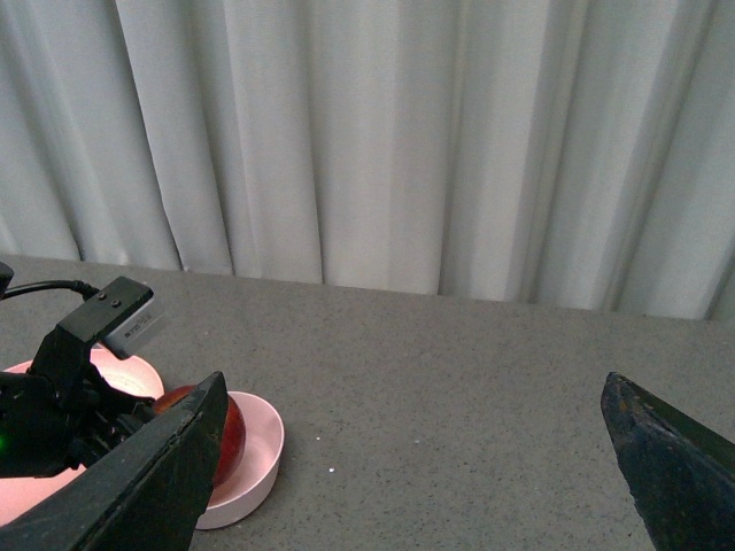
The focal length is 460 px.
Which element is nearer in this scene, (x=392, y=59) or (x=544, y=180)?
(x=392, y=59)

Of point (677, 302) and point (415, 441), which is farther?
point (677, 302)

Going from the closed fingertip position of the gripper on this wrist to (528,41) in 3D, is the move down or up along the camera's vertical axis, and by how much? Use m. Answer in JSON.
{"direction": "up", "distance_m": 0.286}

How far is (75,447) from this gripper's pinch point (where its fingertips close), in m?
0.267

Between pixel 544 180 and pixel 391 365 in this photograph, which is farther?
pixel 544 180

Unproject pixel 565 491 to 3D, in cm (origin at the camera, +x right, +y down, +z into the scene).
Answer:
(17.4, 18.6, 39.9)

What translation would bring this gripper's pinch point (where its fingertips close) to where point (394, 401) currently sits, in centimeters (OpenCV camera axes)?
(2.1, 10.7, 39.3)

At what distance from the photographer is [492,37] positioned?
515mm

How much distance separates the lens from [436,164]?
58.9 centimetres

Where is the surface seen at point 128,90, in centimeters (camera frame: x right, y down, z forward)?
(-30.7, -24.5, 58.1)

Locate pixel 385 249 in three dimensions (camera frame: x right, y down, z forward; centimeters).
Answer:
(2.5, -4.5, 65.9)

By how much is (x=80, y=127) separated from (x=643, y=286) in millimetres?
820

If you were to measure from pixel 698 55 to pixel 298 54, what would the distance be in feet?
1.535

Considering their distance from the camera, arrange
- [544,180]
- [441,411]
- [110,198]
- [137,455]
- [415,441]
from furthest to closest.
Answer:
[110,198]
[544,180]
[441,411]
[415,441]
[137,455]

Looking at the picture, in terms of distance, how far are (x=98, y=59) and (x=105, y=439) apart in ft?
1.602

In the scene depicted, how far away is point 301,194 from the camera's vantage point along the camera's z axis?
61.8 cm

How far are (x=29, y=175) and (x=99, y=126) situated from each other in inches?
6.81

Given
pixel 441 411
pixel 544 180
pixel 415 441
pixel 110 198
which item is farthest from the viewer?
pixel 110 198

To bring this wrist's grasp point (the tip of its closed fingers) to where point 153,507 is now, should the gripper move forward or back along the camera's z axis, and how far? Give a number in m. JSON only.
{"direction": "back", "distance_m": 0.028}

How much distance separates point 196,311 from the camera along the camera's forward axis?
0.640 metres

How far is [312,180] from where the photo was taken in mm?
617

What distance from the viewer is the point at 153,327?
29.7 centimetres

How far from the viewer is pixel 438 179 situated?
1.971 ft

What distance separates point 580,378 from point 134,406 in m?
0.457

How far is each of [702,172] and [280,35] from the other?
539 millimetres

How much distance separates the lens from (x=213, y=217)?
0.663 m

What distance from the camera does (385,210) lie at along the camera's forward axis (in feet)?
2.048
